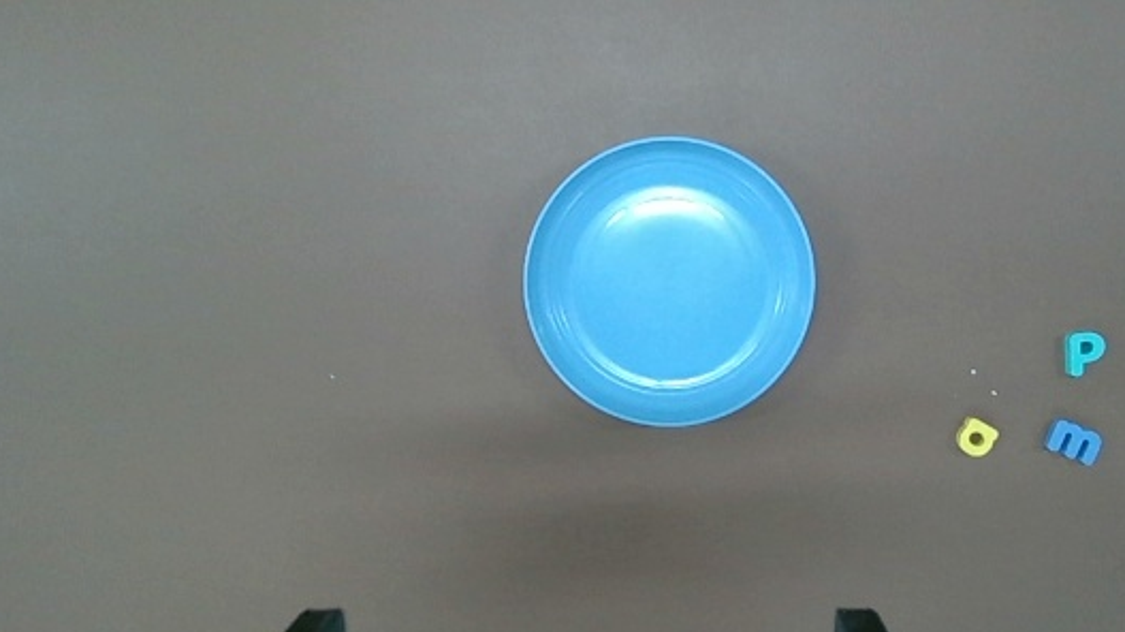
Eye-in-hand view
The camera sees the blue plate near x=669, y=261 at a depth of 58 cm.
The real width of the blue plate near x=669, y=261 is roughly 20 cm.
